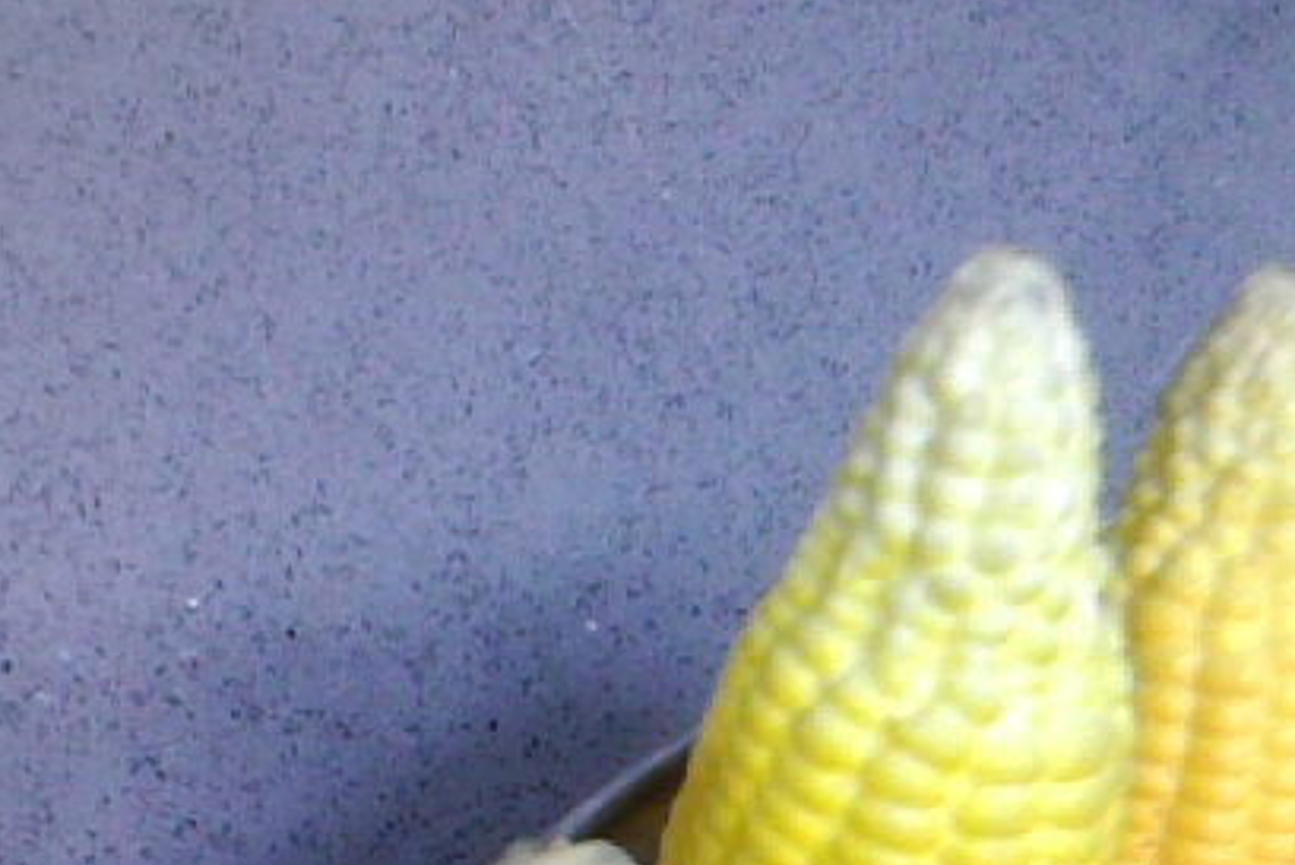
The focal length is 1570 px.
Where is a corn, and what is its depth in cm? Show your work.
Pixel: (900, 803)
Edges: (723, 671), (1124, 761)
Apparent size = √((1124 − 723)² + (761 − 671)²) = 411 px
Real size ≈ 3.7 cm
Distance = focal length × real size ÷ apparent size = 1570 × 3.7 ÷ 411 = 14.1 cm
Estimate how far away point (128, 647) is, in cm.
31.8
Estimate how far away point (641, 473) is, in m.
0.378
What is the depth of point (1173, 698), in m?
0.173
